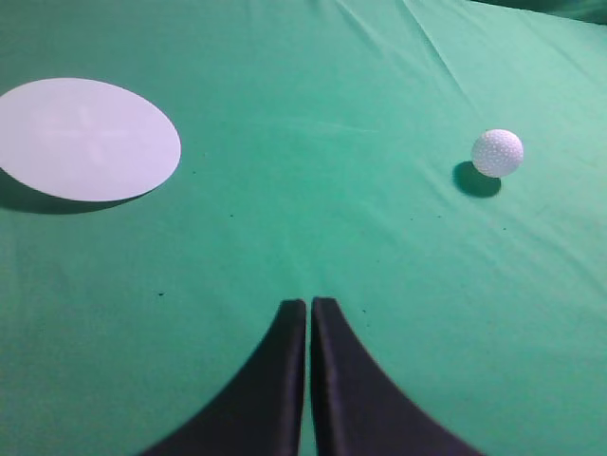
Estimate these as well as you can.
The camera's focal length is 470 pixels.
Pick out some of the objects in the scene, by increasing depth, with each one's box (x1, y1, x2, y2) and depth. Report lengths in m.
- white oval plate: [0, 78, 181, 201]; 0.306 m
- white golf ball: [471, 129, 524, 178]; 0.374 m

